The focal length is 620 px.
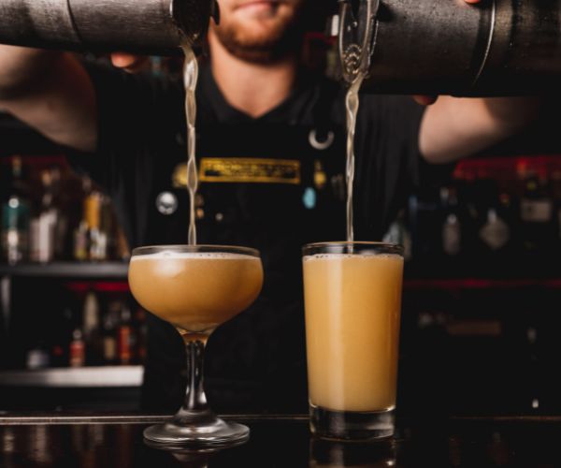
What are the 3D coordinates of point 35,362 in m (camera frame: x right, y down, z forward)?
(-1.08, 0.57, 2.72)

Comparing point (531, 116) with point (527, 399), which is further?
point (527, 399)

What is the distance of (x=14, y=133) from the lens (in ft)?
8.80

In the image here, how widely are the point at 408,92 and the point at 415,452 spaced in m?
0.55

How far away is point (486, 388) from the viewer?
2.48m

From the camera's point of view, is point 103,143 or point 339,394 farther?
point 103,143

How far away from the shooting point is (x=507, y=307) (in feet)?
9.77

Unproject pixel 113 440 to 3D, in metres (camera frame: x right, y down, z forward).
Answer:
(-0.23, 0.29, 0.86)

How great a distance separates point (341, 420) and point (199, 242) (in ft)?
3.29

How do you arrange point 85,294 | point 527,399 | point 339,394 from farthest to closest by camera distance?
1. point 85,294
2. point 527,399
3. point 339,394

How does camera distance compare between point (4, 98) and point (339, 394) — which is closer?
point (339, 394)

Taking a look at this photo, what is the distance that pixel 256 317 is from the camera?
5.66 ft

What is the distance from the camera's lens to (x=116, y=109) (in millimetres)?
1827

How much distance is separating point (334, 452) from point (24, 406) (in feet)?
7.25

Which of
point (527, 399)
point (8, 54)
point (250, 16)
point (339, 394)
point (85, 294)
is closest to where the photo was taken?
point (339, 394)

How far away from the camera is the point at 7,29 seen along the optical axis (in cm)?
96

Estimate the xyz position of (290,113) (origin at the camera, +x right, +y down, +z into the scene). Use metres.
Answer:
(0.03, -0.38, 1.95)

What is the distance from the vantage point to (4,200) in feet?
9.73

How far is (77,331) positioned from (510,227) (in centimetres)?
208

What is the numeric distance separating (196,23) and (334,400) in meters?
0.63

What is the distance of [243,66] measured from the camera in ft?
6.45

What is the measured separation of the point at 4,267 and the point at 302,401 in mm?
1636

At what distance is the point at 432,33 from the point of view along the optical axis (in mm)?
929
